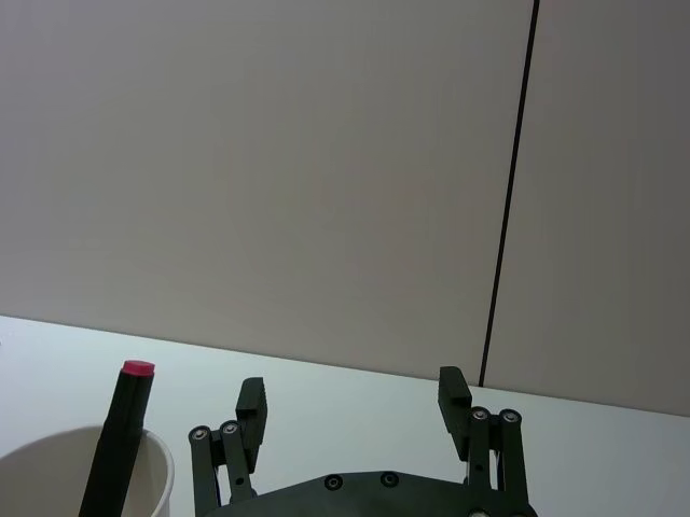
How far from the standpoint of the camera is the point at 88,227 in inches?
18.75

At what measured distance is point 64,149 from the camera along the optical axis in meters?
0.448

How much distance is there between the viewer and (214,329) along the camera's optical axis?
1.585 ft

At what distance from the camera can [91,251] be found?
48.8 centimetres

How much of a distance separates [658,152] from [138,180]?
1.530 ft

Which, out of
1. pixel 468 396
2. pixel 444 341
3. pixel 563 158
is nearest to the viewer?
pixel 468 396

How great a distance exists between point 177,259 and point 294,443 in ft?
0.770

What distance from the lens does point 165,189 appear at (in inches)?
17.14

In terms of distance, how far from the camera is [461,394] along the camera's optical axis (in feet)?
0.479

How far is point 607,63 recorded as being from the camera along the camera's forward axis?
30.6 cm

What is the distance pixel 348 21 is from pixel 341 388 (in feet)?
1.086

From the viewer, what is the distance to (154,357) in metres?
0.472

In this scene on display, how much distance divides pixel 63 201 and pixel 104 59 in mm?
169

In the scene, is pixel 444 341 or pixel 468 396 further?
pixel 444 341

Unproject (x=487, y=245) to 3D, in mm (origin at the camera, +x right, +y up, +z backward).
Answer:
(128, 12, -374)

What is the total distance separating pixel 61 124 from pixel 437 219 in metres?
0.395

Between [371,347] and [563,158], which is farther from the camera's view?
[371,347]

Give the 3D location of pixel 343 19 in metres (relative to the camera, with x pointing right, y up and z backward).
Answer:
(0.001, 0.193, -0.340)

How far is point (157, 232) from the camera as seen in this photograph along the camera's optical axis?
45.7cm

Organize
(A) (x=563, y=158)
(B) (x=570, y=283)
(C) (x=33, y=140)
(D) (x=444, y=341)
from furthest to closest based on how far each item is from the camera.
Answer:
(C) (x=33, y=140) > (D) (x=444, y=341) > (B) (x=570, y=283) > (A) (x=563, y=158)

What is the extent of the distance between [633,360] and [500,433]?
0.319 m

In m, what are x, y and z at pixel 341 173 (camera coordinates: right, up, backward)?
(-0.001, 0.077, -0.385)

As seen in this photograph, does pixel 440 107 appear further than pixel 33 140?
No
